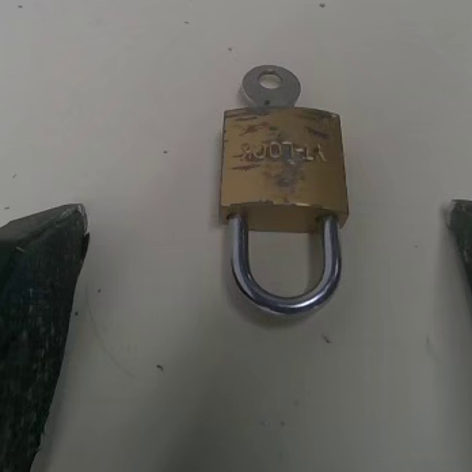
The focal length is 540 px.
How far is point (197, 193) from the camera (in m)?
0.114
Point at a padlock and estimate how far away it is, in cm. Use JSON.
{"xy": [282, 162], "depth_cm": 9.9}
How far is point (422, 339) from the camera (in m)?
0.097
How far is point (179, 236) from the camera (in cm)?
10.9
